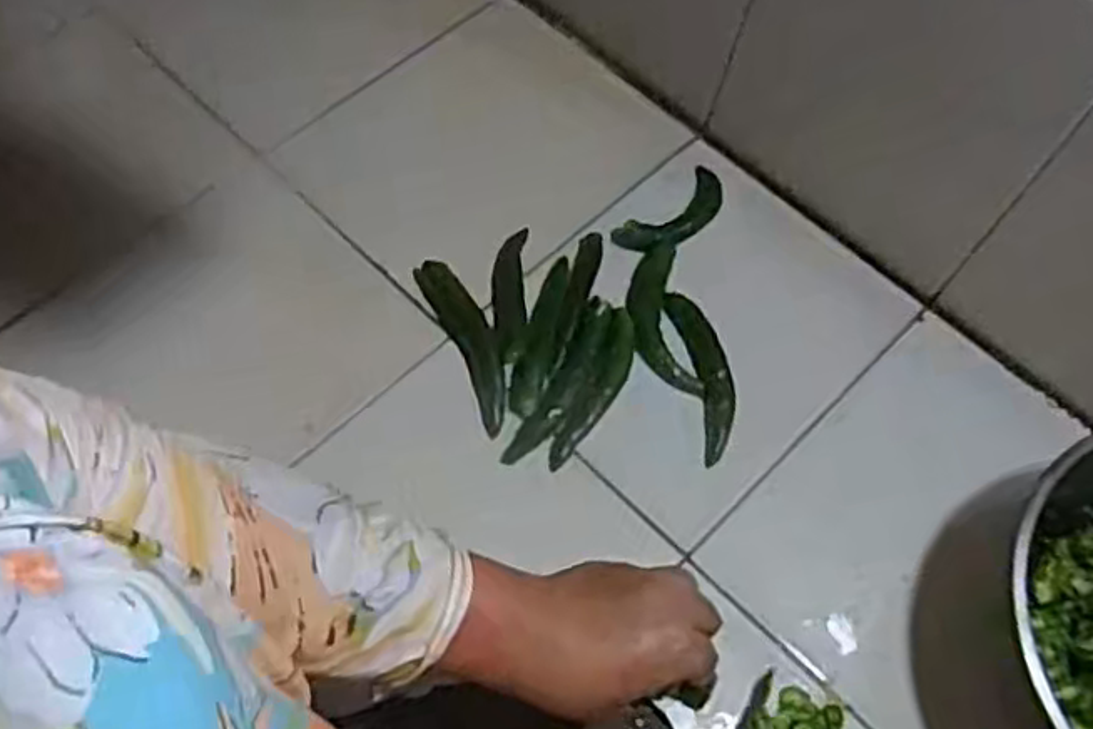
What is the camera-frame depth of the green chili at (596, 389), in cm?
62.9
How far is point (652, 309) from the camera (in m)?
0.65
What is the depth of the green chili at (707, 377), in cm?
63.5
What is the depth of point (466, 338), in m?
0.64
